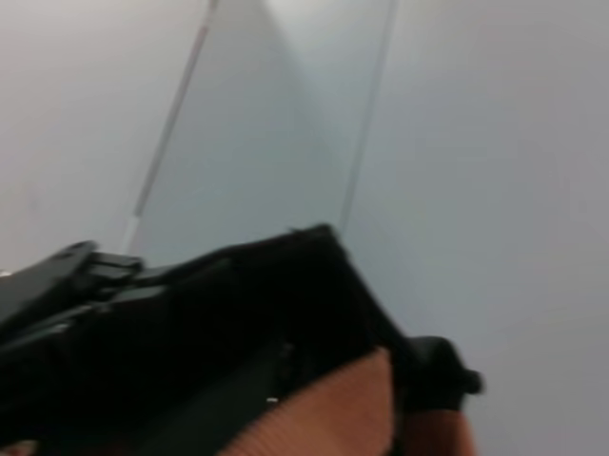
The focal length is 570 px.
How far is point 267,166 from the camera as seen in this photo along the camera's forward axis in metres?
0.866

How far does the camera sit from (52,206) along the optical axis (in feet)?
2.849

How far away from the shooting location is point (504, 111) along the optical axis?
0.675 meters

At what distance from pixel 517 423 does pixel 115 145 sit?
736 mm

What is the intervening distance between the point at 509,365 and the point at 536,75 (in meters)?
0.337

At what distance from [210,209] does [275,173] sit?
0.411ft

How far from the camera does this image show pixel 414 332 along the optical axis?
62.6 centimetres

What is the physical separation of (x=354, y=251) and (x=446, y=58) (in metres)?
0.283

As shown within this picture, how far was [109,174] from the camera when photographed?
946mm

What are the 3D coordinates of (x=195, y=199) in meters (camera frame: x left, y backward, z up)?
(0.186, -0.929, 0.049)

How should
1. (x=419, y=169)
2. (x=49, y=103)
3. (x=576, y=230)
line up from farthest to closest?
(x=49, y=103) → (x=419, y=169) → (x=576, y=230)

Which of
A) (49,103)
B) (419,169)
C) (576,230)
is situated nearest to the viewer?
(576,230)

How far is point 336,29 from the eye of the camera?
905 mm

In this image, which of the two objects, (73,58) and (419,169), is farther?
(73,58)

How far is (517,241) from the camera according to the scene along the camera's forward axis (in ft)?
1.980

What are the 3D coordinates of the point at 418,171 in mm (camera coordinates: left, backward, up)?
(-132, -710, 72)

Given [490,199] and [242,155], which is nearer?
[490,199]

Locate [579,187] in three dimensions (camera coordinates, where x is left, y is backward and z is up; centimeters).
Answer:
(-27.3, -59.0, 4.2)

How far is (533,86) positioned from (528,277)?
0.232 meters

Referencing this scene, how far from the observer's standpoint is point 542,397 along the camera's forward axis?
530 millimetres

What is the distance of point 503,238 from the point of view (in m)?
0.613

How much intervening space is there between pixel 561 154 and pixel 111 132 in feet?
2.248

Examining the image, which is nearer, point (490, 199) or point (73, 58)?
point (490, 199)
